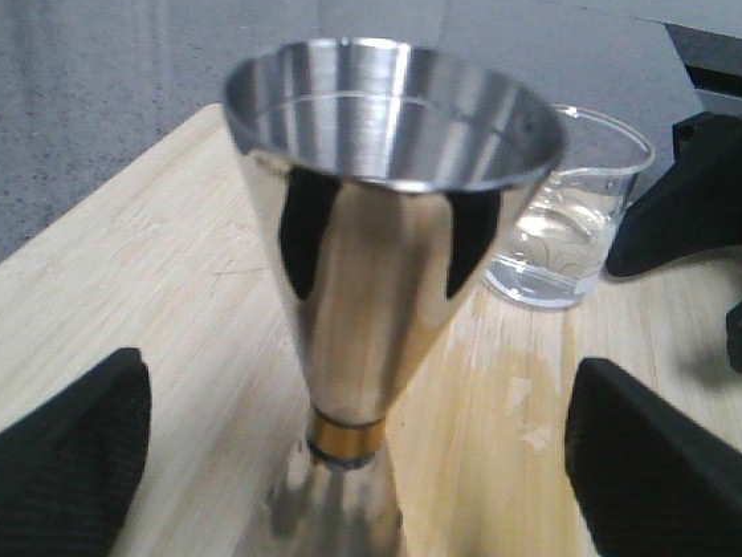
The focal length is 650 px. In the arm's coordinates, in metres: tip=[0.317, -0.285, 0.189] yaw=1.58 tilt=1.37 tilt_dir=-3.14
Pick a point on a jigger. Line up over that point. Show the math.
Jigger: at (378, 240)
Spot straight below the gripper: (359, 424)
Gap right in the image ≈ -0.002 m
Gap up in the image ≈ -0.018 m (measured in the arm's xy plane; from this camera angle, the point appears above the landing spot)
Image right, in the arm's axes = (cos(yaw), sin(yaw)) = (cos(1.58), sin(1.58)) = (-0.009, 1.000)
Image up, in the arm's axes = (-sin(yaw), cos(yaw)) = (-1.000, -0.009)
Move = gap right × image right + gap up × image up = -0.002 × (-0.009, 1.000) + (-0.018) × (-1.000, -0.009) = (0.018, -0.002) m
New position = tip + move = (0.317, -0.285) + (0.018, -0.002) = (0.335, -0.287) m
Length of the move = √(0.018² + (-0.002)²) = 0.018 m
Lined up to begin with (within 0.02 m)? 0.018 < 0.02, so yes
